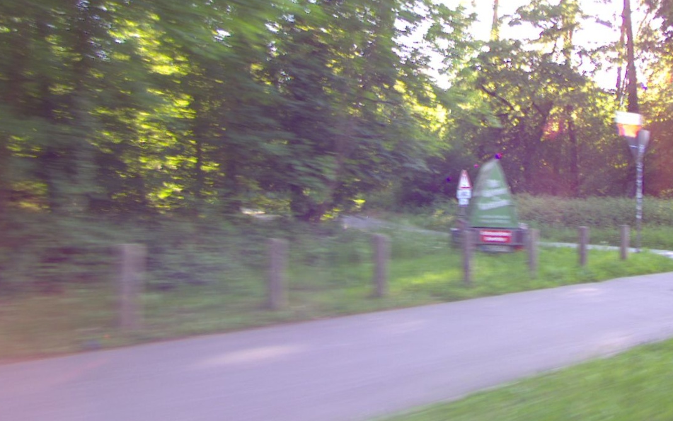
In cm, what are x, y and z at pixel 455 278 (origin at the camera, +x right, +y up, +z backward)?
(177, -97, -919)

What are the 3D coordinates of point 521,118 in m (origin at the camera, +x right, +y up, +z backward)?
(10.67, 5.14, -35.23)

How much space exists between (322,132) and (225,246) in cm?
964

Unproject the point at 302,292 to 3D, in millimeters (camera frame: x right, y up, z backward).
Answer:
(-411, -1002, -8037)

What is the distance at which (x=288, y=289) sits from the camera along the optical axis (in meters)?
8.07

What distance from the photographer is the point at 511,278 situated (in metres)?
9.86

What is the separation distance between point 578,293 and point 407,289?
263 centimetres

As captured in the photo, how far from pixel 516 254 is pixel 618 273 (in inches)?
76.0

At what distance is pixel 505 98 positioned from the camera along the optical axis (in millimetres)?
36494

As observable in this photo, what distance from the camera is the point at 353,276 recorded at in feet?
30.3

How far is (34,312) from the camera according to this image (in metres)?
6.74

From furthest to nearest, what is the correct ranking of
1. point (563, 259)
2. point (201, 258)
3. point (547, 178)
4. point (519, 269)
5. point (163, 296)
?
1. point (547, 178)
2. point (563, 259)
3. point (519, 269)
4. point (201, 258)
5. point (163, 296)

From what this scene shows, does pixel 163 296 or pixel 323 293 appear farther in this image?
pixel 323 293

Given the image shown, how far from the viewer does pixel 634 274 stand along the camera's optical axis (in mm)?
11112

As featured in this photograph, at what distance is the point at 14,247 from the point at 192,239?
250 cm

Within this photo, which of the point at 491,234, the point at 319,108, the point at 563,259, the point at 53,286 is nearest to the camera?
the point at 53,286

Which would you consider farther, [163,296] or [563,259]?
[563,259]

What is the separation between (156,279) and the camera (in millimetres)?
7723

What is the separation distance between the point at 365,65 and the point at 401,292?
664 cm

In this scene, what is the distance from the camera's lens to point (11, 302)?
6998 millimetres

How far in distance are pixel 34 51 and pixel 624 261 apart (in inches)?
448

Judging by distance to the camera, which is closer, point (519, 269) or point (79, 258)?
point (79, 258)

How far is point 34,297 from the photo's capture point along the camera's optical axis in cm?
718
